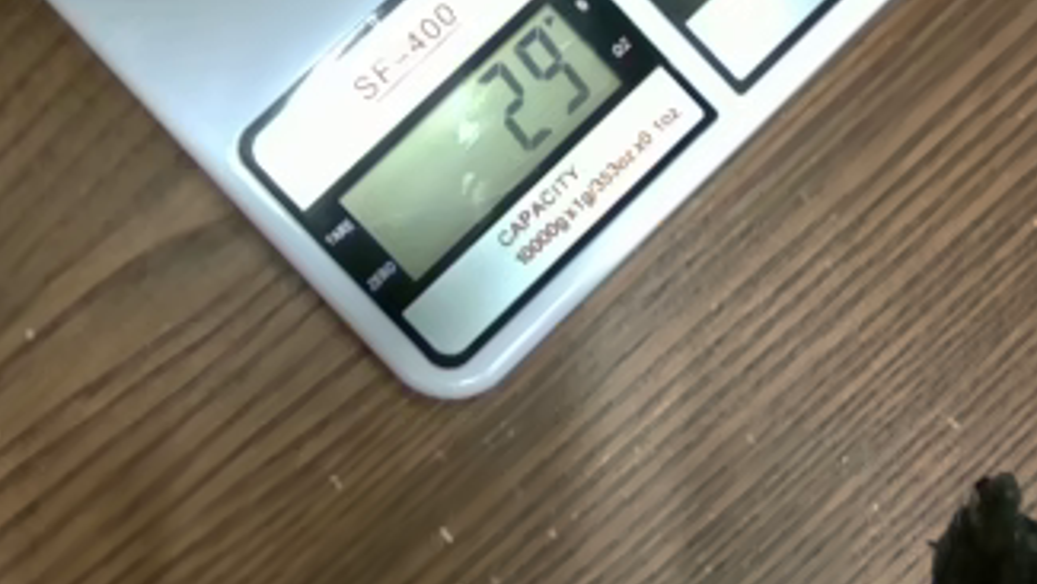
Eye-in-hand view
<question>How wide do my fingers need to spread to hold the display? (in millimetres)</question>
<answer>The display: about 21 millimetres.</answer>
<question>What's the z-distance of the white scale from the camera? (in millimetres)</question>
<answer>Roughly 184 millimetres from the viewpoint.</answer>
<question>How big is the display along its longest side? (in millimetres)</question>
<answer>close to 50 millimetres</answer>
